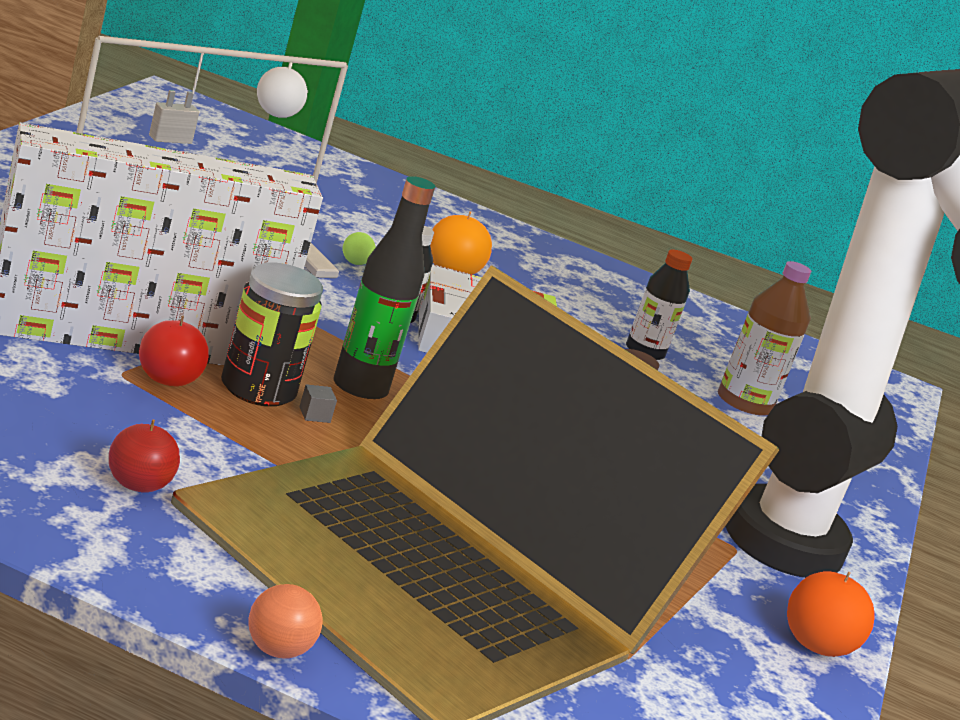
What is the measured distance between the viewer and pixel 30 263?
1.636 metres

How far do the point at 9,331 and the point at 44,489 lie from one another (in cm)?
27.0

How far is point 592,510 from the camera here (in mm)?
1526

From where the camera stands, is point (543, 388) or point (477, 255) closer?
point (543, 388)

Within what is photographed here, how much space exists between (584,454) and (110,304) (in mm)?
492

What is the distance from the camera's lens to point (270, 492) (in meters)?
1.525

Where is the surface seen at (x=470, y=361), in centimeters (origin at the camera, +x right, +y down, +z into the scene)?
(-0.9, 0.1, 163.3)

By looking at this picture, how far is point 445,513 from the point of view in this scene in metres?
1.582

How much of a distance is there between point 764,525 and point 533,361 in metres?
0.296

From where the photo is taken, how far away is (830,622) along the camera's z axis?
153.5 cm

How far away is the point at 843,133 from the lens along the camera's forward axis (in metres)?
4.452

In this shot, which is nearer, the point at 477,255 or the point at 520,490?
the point at 520,490

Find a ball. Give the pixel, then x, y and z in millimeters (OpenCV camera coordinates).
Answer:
[358, 248], at (-145, -133, 2054)

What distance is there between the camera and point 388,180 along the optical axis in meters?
2.382

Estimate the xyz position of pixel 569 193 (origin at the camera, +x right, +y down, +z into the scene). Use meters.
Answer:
(0.242, -0.451, 4.662)

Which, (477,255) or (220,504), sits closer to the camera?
(220,504)

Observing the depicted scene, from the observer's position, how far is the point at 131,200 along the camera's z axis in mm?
1632

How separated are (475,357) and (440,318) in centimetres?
26.9
